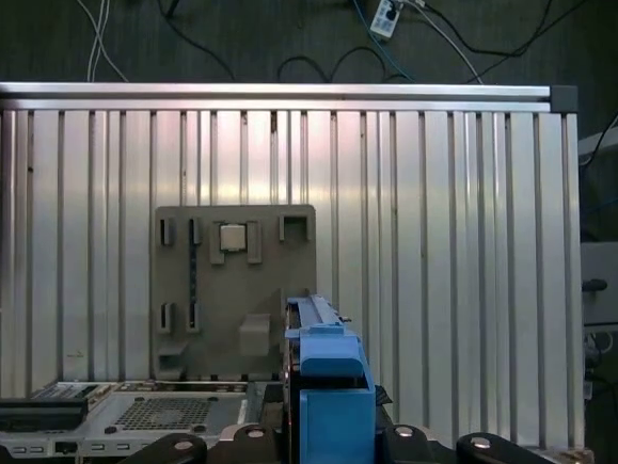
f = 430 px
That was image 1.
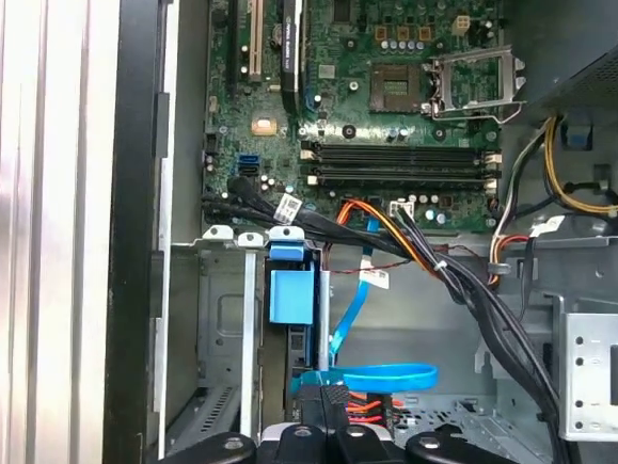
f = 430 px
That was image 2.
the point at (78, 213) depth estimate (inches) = 15
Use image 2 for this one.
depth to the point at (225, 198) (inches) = 13
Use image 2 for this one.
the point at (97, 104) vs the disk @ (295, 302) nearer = disk @ (295, 302)
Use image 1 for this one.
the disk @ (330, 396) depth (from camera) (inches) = 5
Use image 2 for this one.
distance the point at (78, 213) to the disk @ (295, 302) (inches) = 10
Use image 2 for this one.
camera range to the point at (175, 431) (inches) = 10
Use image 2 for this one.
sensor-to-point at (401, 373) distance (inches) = 8
